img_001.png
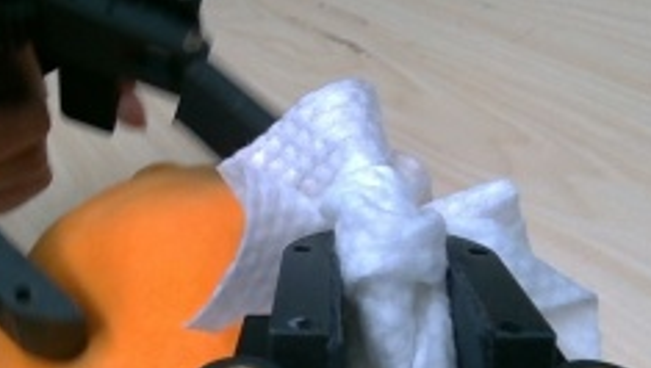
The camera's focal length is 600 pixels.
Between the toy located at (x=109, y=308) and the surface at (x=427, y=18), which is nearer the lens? toy located at (x=109, y=308)
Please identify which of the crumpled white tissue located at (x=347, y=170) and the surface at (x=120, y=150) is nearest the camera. crumpled white tissue located at (x=347, y=170)
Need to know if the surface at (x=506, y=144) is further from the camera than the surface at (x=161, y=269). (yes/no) yes
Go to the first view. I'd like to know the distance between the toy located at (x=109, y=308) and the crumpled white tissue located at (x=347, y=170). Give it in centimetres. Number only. 5.4
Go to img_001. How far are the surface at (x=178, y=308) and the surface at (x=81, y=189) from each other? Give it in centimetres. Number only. 25.5
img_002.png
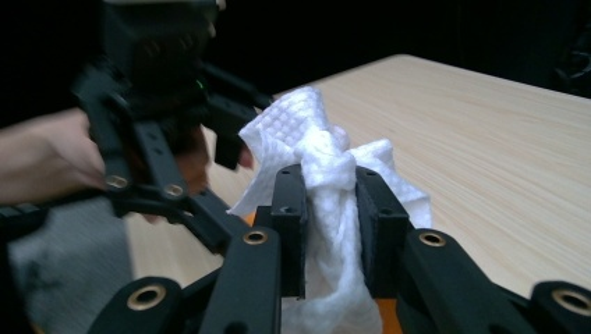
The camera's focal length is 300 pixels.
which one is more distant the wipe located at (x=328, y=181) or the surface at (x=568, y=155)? surface at (x=568, y=155)
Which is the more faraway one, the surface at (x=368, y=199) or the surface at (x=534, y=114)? surface at (x=534, y=114)
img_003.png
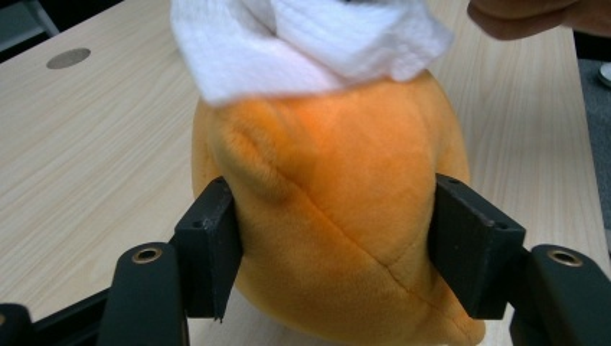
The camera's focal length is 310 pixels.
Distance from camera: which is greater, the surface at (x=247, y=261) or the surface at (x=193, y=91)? surface at (x=193, y=91)
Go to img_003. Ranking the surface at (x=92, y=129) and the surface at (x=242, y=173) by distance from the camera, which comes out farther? surface at (x=92, y=129)
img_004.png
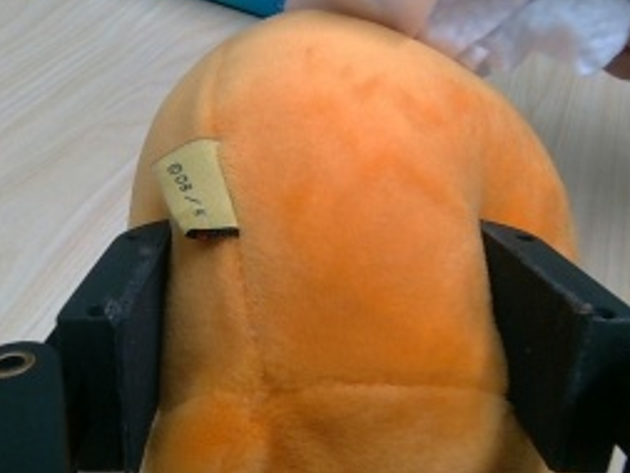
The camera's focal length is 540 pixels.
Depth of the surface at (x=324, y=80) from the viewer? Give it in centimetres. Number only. 9.0
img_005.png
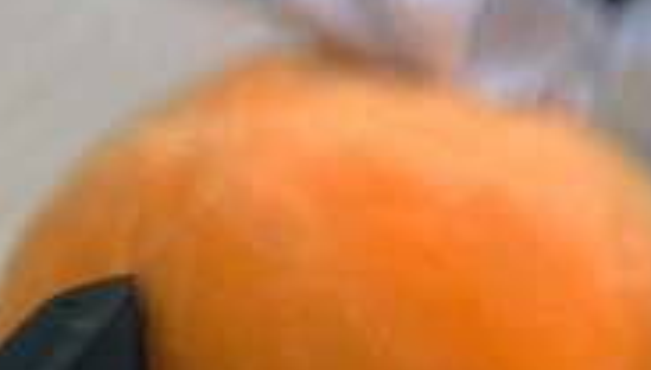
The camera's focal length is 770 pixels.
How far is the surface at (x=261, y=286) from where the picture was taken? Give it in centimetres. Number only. 8.3
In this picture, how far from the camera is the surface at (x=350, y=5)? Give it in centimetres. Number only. 12.2
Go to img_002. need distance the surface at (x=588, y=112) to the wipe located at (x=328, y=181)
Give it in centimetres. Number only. 49.2
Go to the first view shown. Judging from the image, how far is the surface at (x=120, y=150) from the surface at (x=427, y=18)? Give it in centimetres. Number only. 20.9
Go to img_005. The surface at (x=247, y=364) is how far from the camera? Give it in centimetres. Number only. 8.2
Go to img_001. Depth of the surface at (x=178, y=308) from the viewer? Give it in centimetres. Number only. 10.8
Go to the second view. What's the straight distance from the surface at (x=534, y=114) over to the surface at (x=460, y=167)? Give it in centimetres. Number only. 17.0
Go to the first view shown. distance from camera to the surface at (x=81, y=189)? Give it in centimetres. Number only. 33.7
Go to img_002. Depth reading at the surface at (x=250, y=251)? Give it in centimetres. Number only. 6.2
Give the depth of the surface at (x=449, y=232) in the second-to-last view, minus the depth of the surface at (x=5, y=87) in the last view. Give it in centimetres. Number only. -20.3
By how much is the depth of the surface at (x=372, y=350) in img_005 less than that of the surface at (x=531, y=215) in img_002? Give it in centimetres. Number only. 19.2
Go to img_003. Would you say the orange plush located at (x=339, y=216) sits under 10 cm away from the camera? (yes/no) yes
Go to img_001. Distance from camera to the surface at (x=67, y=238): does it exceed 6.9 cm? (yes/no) yes
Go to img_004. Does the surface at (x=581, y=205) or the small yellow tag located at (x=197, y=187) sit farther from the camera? surface at (x=581, y=205)
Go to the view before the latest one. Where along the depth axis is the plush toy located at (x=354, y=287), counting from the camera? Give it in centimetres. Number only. 8.0
